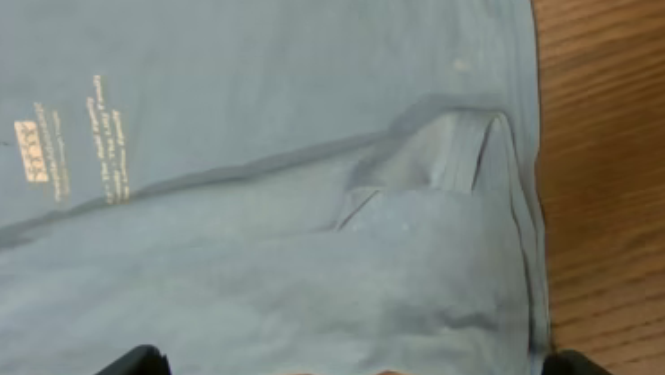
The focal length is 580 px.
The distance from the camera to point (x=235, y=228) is 0.349 metres.
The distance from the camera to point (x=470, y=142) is 0.297 metres.
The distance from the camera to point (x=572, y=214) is 0.290 metres.
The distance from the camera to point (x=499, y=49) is 0.283 metres.
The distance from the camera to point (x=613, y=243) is 0.286 metres.
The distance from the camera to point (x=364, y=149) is 0.317 metres.
